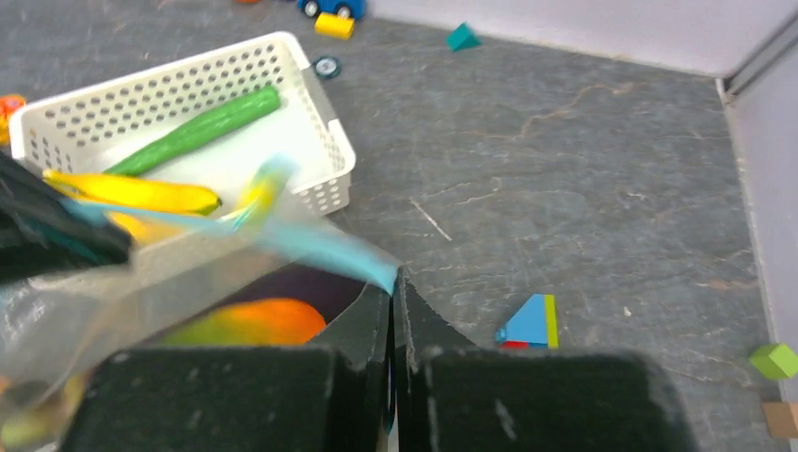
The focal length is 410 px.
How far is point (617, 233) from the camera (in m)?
0.464
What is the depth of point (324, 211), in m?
0.443
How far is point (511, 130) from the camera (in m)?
0.520
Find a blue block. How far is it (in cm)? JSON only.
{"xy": [530, 323], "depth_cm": 38.5}
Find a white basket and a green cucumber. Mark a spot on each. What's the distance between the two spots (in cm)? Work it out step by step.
White basket: pixel (311, 85), depth ≈ 42.9 cm
Green cucumber: pixel (192, 127), depth ≈ 47.2 cm
Offset across the image ≈ 15.3 cm
Depth offset = 47.2 − 42.9 = 4.3 cm
Straight-line distance = √(offset across the image² + depth offset²) = √(15.3² + 4.3²) = 15.9 cm
